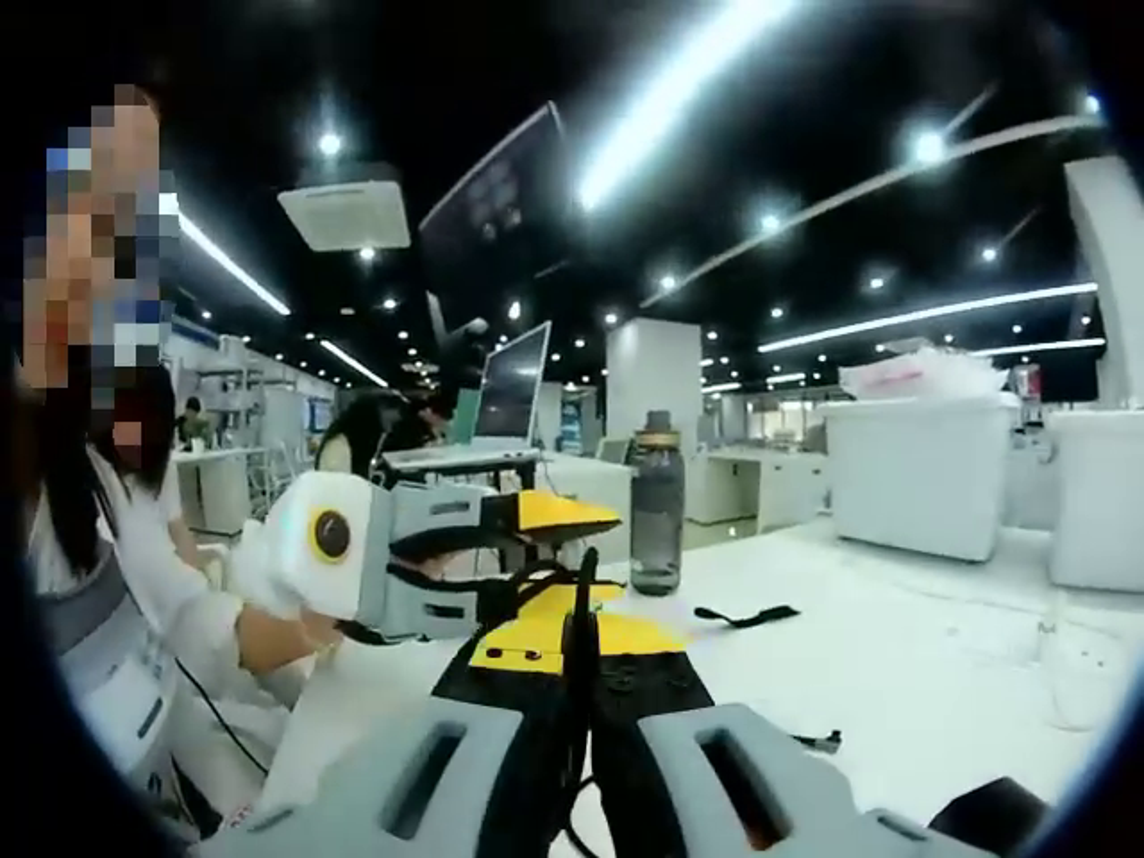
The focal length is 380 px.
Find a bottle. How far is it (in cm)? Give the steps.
Position in the image: (656, 460)
Endpoints: (633, 503), (683, 503)
Size in the image = 683 - 633 = 50 px
True size ≈ 6.7 cm
Depth = focal length * true size / size in the image = 380 * 6.7 / 50 = 50.9 cm
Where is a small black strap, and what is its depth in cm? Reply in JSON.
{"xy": [780, 612], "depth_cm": 38.3}
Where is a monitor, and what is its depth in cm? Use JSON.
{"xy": [513, 367], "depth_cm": 82.8}
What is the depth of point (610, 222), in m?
3.21
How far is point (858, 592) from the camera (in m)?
0.39
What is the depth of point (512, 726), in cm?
5.0
